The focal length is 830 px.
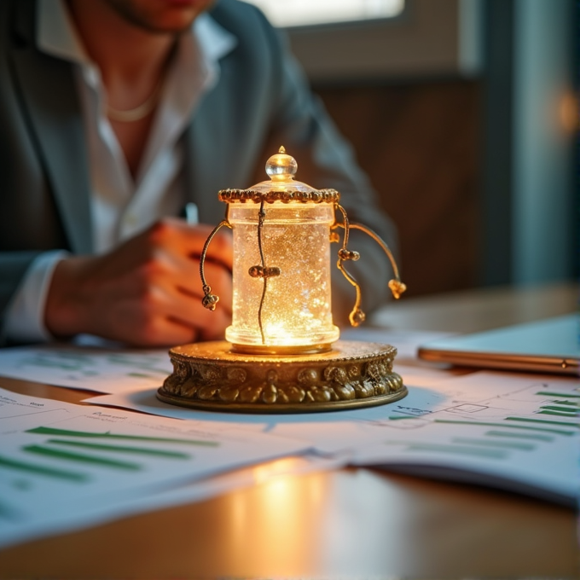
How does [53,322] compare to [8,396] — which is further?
[53,322]

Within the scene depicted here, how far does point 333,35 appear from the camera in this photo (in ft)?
9.85

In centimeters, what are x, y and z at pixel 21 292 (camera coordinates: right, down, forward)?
(-40, 0, 123)

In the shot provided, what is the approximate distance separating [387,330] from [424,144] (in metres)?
1.82

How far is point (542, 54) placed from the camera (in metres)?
3.04

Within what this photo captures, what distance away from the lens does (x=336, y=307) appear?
1254 millimetres

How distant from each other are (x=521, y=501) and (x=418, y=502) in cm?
6

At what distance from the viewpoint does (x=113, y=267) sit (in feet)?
3.74

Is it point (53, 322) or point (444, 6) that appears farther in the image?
point (444, 6)

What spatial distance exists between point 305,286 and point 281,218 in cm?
6

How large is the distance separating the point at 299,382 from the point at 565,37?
2985mm

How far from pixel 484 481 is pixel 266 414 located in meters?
0.23

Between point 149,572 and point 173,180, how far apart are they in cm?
142

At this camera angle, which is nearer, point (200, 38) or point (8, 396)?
point (8, 396)

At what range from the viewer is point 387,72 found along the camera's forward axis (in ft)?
9.57

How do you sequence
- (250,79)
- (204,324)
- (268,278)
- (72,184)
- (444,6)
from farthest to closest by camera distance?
(444,6), (250,79), (72,184), (204,324), (268,278)

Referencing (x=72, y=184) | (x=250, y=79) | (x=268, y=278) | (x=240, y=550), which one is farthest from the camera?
(x=250, y=79)

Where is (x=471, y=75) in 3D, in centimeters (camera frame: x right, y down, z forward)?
(63, -74, 287)

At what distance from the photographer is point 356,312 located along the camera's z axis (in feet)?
2.58

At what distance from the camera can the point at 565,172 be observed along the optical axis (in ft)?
10.8

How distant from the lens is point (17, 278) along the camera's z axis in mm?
1245

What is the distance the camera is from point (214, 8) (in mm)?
1960

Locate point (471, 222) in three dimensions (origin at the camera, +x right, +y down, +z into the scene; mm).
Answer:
(645, -241, 2957)
